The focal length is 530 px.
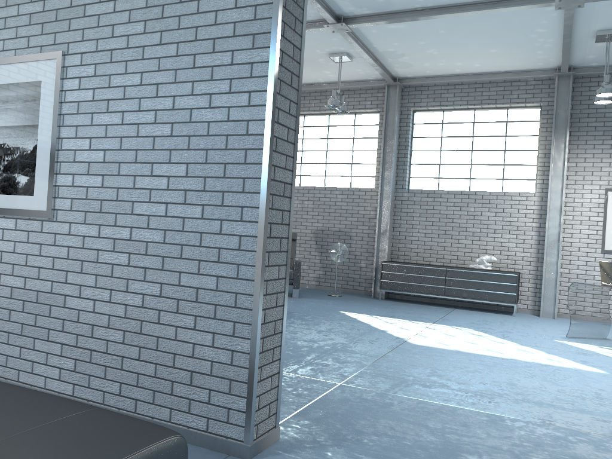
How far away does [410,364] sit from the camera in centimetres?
473

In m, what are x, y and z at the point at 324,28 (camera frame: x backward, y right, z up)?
(-7.17, 0.25, 2.72)

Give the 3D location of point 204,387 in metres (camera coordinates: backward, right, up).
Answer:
(-2.70, -0.52, -0.81)

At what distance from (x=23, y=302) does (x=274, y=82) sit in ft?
6.90

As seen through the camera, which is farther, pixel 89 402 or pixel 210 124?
pixel 89 402

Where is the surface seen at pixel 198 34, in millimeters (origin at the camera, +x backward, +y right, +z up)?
(-2785, -564, 1022)

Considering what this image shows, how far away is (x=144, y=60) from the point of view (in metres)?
2.94

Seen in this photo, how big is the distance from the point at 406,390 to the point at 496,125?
6.66 m

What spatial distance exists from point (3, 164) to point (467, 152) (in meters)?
7.82

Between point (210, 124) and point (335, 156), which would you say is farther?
point (335, 156)

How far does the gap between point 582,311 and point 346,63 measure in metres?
5.27

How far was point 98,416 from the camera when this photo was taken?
2088mm

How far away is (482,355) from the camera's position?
209 inches

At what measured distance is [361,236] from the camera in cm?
1005

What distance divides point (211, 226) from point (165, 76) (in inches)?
34.5

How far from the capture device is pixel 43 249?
322 cm

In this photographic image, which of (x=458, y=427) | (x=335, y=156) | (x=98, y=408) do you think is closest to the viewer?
(x=98, y=408)

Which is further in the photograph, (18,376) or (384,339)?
(384,339)

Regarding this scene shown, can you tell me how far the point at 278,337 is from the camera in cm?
280

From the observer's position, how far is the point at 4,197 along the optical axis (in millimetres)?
3365

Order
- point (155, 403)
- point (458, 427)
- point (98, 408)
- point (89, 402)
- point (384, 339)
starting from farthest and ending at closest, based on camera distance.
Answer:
point (384, 339), point (458, 427), point (89, 402), point (155, 403), point (98, 408)

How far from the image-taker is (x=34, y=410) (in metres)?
2.09

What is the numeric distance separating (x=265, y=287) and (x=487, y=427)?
5.70 ft
